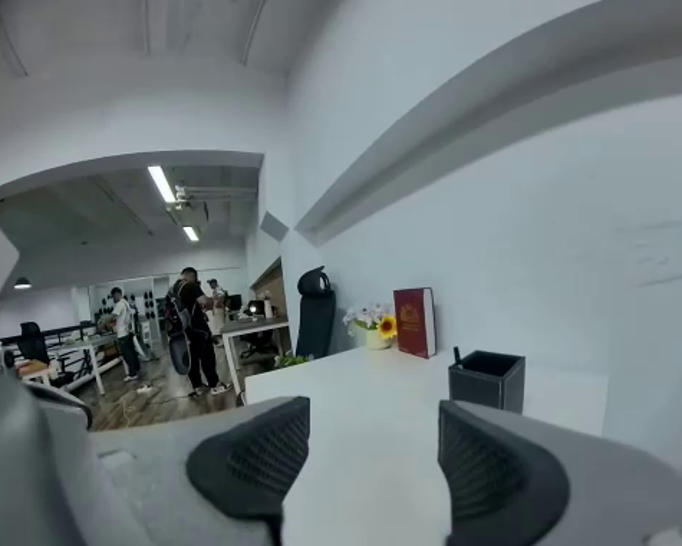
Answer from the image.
Q: Please determine how far apart the pen holder at pixel column 486, row 381 and point column 283, row 194 are.
A: about 163.1 cm
Q: camera to the small flower pot longer than camera to point column 450, row 309? True or false?
A: true
Q: Check which of point column 529, row 127 and point column 316, row 137 is farther from the camera.
A: point column 316, row 137
Q: Calculate the distance from point column 526, row 178 to the red book at pixel column 414, row 324.
A: about 52.1 cm
